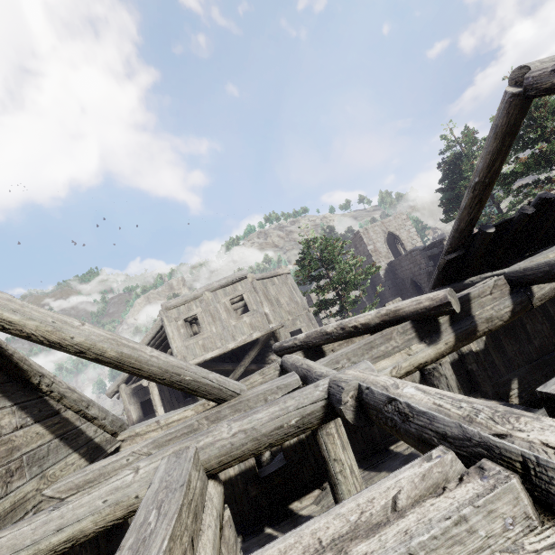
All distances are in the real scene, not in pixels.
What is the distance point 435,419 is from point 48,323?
4.40 meters

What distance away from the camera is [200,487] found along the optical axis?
8.81 ft

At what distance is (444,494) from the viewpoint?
3.74ft

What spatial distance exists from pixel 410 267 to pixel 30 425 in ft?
92.0

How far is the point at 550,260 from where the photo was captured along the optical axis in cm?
515

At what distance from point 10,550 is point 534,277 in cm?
819

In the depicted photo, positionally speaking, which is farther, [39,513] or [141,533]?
[39,513]

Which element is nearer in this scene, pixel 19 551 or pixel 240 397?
pixel 19 551

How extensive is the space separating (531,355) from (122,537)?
1119cm

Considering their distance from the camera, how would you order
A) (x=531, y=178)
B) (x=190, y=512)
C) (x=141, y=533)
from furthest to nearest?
(x=531, y=178), (x=190, y=512), (x=141, y=533)

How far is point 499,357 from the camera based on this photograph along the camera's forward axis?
8211 mm

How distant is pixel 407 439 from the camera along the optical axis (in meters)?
2.02

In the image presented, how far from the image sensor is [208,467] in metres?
3.05

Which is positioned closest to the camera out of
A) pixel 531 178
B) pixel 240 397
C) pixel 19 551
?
pixel 19 551

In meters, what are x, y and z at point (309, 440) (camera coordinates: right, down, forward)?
(0.79, 4.01, 7.10)

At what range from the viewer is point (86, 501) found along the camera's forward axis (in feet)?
9.44

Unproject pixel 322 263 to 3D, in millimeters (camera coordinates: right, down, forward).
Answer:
(3037, -894, 19591)

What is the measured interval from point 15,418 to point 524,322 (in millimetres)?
11871

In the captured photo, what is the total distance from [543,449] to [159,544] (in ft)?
6.52

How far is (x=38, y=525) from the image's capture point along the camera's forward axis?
2775 millimetres

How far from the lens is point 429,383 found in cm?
539

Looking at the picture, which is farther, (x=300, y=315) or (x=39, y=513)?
(x=300, y=315)

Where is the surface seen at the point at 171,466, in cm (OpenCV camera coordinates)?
(-102, 182, 277)
